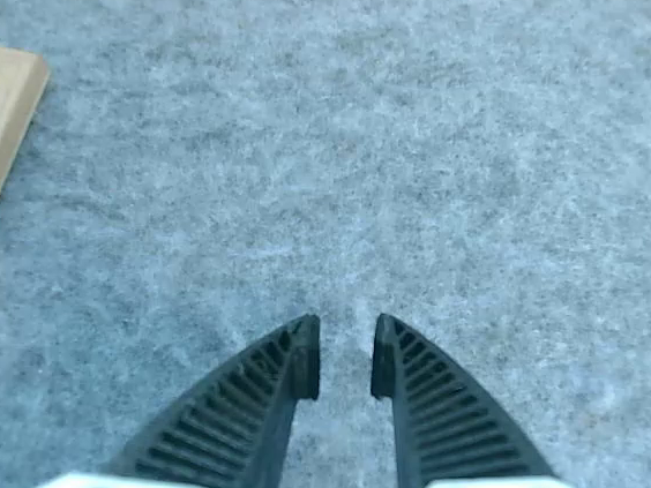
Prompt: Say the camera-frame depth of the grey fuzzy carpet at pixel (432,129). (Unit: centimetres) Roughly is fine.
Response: Approximately 18 cm.

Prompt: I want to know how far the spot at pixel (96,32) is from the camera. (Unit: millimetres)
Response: I'd estimate 187 mm.

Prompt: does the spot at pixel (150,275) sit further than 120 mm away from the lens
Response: Yes.

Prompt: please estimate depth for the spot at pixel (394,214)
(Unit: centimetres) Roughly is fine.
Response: That's 17 cm.

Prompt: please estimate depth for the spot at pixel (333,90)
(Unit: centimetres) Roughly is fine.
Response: I'd say 18 cm.

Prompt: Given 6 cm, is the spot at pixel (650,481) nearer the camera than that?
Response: No.

